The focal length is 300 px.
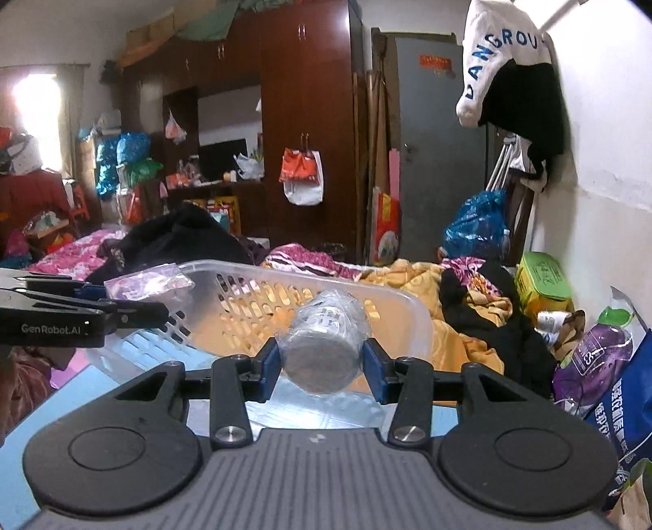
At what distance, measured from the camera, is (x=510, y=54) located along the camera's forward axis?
74.1cm

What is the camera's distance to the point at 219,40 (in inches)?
80.61

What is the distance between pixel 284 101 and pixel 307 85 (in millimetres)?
234

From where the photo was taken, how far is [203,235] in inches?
52.77

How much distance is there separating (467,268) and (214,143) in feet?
8.918

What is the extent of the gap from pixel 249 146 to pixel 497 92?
2.529m

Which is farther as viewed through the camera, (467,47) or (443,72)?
(443,72)

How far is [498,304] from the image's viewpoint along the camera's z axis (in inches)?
35.99

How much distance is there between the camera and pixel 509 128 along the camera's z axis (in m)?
0.887

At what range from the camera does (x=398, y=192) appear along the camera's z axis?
2.496 meters

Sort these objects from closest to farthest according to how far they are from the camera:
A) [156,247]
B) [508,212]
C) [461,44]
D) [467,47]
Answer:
[467,47]
[156,247]
[508,212]
[461,44]

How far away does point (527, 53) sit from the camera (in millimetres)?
766

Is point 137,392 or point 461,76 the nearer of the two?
point 137,392

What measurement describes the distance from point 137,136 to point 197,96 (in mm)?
793

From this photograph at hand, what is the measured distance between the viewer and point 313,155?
2.244 m

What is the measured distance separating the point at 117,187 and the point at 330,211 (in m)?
2.191

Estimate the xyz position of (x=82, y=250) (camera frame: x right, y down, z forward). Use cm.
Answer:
(-156.0, -14.6, 152.1)

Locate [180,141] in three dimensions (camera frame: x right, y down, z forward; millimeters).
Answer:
(-1500, -1388, 2748)

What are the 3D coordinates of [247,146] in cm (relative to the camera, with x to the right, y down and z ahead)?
(-76.3, -128.9, 284.8)

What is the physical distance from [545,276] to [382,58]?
2.401 meters

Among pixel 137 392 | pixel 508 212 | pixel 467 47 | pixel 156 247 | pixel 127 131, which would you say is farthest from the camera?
pixel 127 131

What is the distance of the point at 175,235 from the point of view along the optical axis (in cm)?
124.8
